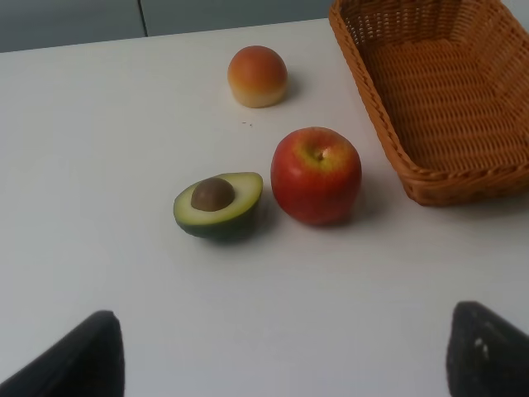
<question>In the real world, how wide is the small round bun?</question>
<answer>About 66 millimetres.</answer>
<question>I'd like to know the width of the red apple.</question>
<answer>About 79 millimetres.</answer>
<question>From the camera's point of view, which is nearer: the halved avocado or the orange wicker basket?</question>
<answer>The halved avocado.</answer>
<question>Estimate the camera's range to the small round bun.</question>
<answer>About 543 millimetres.</answer>
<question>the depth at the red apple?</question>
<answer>About 421 millimetres.</answer>
